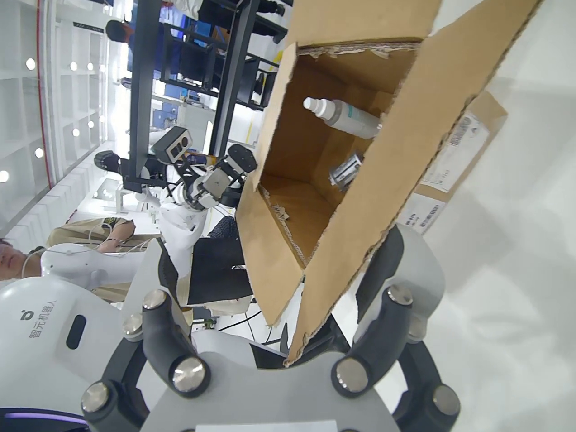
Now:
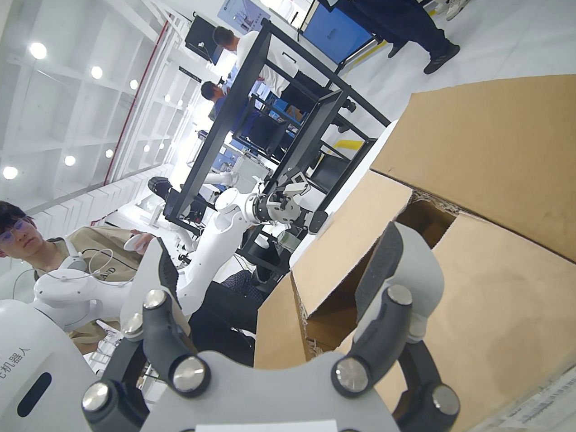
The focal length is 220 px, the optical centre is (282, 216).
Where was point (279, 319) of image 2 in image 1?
[251, 206]
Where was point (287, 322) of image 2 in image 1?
[256, 203]
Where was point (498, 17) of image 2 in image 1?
out of view
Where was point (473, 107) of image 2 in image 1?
out of view
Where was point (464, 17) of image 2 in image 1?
out of view
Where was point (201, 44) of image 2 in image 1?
out of view
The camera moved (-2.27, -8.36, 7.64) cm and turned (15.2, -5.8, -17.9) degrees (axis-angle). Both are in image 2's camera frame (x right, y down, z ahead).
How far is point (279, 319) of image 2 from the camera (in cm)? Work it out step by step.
Match in image 1: (251, 206)
Lens distortion: small
With the camera's turn undone = (251, 206) rotated by (-15.2, 5.8, 17.9) degrees = (268, 258)
Disparity in y = 258 − 319 = -61 px
Pixels from centre = 258 − 216 = 42 px
Depth = (focal length × move down − pixels from centre × move ahead) ÷ disparity = (220 × (-8.36) − 42 × 7.64) ÷ (-61) = (-1839.2 − 320.88) ÷ (-61) = -2160.08 ÷ (-61) = 35.4 cm
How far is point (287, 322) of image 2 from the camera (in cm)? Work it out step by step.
Match in image 1: (256, 203)
Lens distortion: small
With the camera's turn undone = (256, 203) rotated by (-15.2, 5.8, 17.9) degrees = (274, 257)
Disparity in y = 257 − 322 = -65 px
Pixels from centre = 257 − 216 = 41 px
Depth = (focal length × move down − pixels from centre × move ahead) ÷ disparity = (220 × (-8.36) − 41 × 7.64) ÷ (-65) = (-1839.2 − 313.24) ÷ (-65) = -2152.44 ÷ (-65) = 33.1 cm
